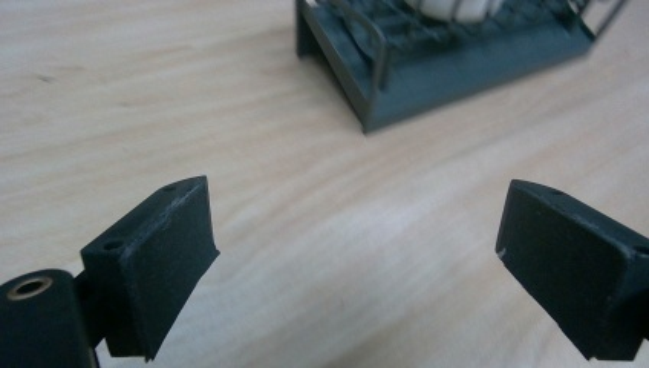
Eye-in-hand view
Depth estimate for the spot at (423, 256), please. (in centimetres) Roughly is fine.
15
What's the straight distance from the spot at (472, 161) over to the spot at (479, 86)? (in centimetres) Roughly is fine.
6
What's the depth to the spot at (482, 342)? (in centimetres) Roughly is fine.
13
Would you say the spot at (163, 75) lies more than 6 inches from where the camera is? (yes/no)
yes
